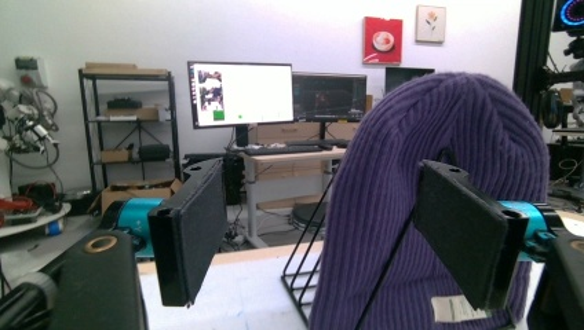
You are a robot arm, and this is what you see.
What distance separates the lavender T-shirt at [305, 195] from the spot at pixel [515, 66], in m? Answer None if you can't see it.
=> None
